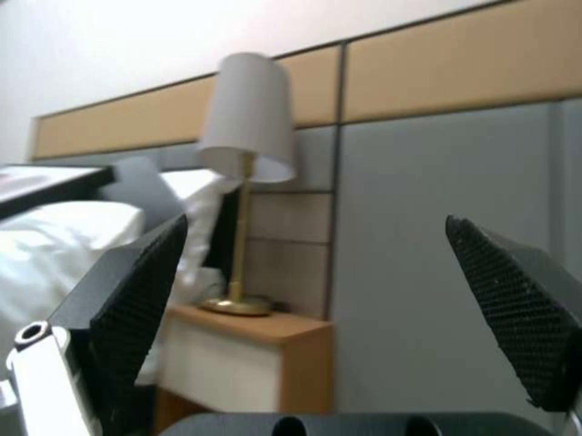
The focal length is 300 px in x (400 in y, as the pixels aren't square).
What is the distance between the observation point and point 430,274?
30.57 inches

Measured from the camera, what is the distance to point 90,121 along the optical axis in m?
1.709

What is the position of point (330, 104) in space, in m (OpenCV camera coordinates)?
(0.130, -0.281, 0.960)

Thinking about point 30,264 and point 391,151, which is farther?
point 391,151

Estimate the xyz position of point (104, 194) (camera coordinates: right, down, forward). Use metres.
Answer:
(-0.457, -0.046, 0.719)

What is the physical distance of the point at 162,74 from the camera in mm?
1488

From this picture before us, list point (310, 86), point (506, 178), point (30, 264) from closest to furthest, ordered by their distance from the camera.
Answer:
point (30, 264) < point (506, 178) < point (310, 86)

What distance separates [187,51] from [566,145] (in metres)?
1.445

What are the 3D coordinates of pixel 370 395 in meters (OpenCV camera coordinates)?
(0.225, 0.377, 0.832)

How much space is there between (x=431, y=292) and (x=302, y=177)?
47.0 cm

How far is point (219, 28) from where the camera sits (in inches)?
52.51

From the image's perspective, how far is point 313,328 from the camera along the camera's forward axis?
773 mm

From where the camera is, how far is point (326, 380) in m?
0.859

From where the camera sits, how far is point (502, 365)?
68.3 centimetres

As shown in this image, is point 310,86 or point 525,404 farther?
point 310,86

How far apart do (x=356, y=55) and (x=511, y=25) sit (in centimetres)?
39.9

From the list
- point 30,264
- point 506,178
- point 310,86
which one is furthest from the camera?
point 310,86

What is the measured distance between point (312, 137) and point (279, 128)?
6.56 inches

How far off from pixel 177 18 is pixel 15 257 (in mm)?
1265

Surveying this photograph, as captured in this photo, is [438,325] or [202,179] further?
[202,179]

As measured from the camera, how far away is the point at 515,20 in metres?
0.726

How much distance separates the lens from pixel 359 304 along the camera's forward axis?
86.6 centimetres

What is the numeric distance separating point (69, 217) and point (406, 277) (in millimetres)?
800
